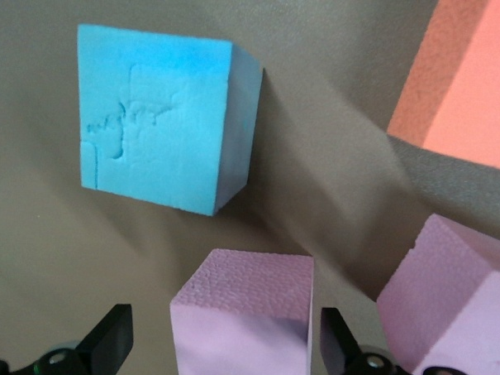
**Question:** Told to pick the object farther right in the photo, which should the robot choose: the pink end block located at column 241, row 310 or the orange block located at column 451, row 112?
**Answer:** The orange block

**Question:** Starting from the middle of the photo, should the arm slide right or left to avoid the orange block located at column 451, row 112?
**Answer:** Left

